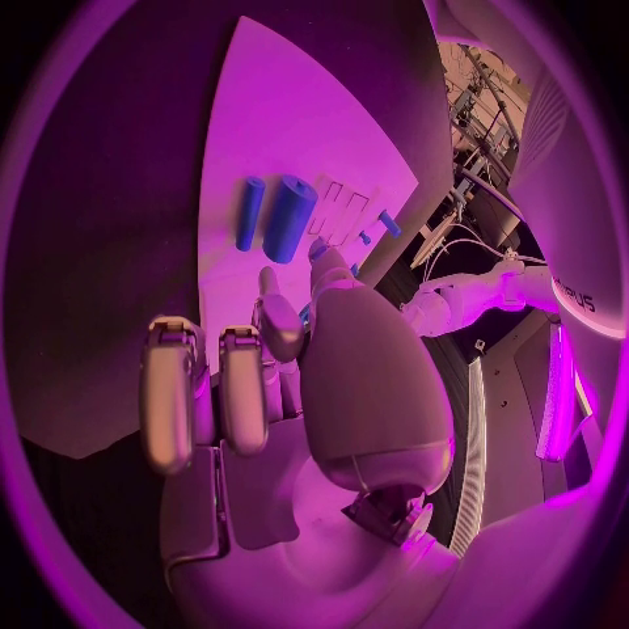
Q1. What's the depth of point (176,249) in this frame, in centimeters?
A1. 11.1 centimeters

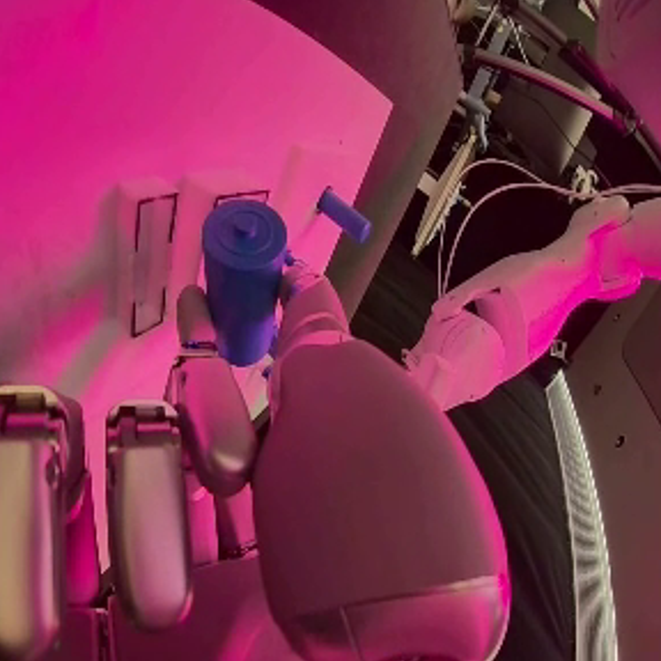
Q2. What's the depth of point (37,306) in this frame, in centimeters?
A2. 7.7 centimeters

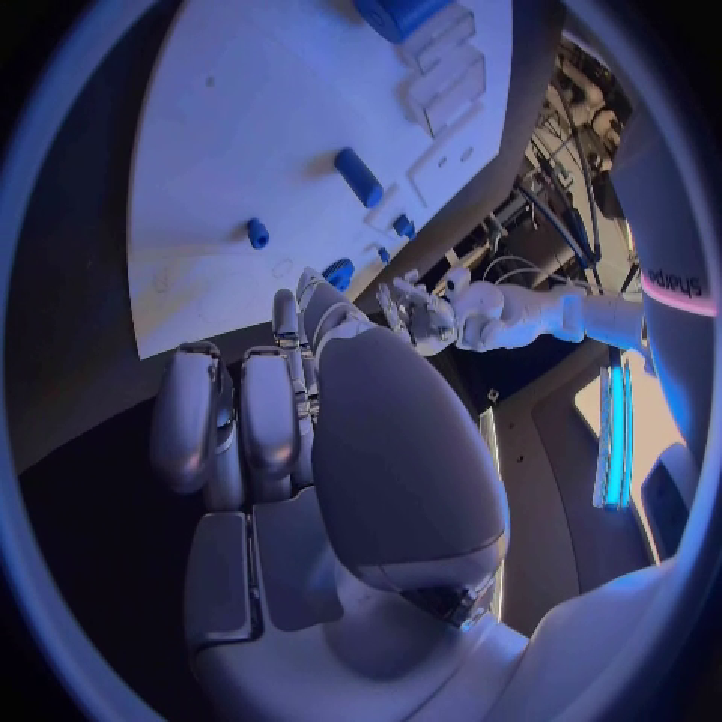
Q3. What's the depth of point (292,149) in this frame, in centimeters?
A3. 9.7 centimeters

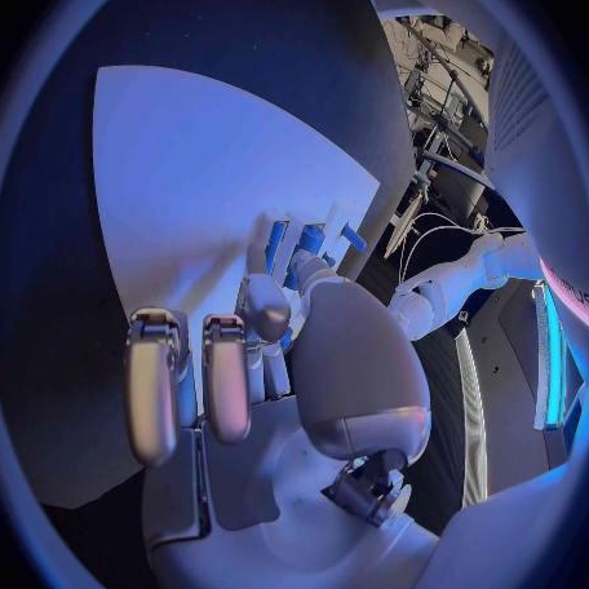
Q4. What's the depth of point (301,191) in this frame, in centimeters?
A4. 15.4 centimeters

